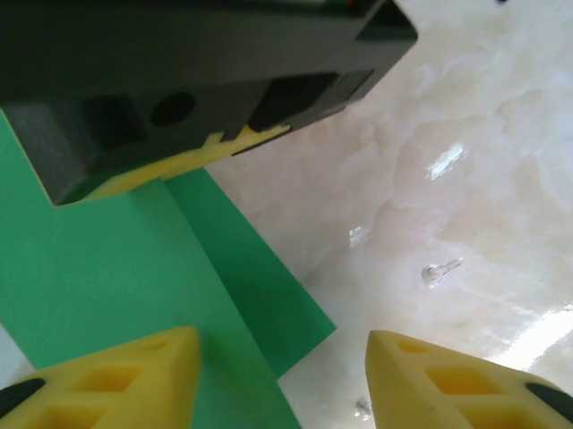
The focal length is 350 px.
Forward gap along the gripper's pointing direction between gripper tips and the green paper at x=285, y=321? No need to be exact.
30 millimeters
